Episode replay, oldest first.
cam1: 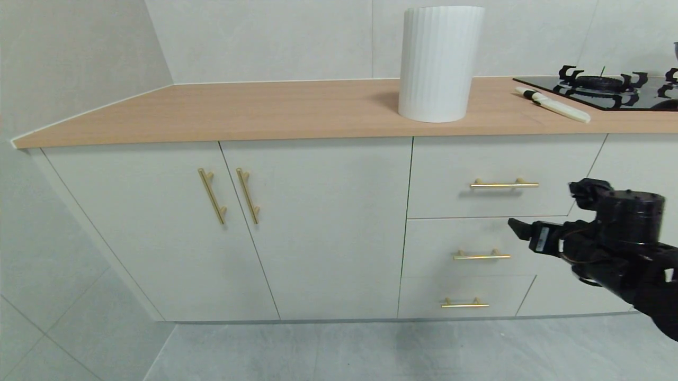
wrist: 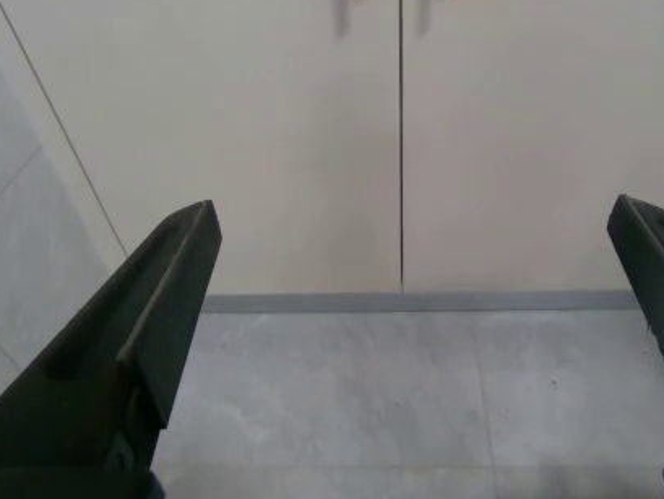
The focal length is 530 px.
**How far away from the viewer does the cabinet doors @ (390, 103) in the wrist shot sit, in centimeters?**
59.2

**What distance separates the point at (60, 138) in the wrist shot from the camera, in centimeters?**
66.0

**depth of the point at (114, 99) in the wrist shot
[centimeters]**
61.5

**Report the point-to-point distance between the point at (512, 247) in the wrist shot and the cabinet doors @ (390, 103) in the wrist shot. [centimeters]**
30.6

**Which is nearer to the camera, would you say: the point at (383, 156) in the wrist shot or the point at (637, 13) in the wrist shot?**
point at (637, 13) in the wrist shot

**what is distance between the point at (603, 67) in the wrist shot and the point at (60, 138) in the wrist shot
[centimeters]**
63.4

